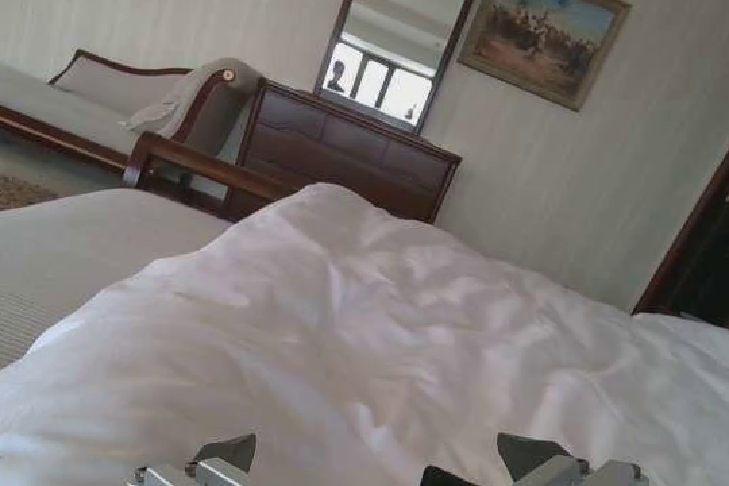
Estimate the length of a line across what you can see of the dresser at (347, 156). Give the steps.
Physical size ~ 111.8 cm
Opposite edges: (249, 120), (444, 193)
Apparent size = sqrt((444 - 249)**2 + (193 - 120)**2) = 208 px
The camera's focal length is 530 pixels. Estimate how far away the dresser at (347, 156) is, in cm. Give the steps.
Distance from the camera = focal length * physical size / apparent size = 530 * 111.8 / 208 = 284.9 cm
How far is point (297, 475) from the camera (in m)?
0.288
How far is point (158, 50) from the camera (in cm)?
315.4
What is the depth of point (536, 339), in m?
0.720
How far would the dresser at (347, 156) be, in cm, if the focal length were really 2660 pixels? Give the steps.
Distance from the camera = focal length * physical size / apparent size = 2660 * 111.8 / 208 = 1429.8 cm
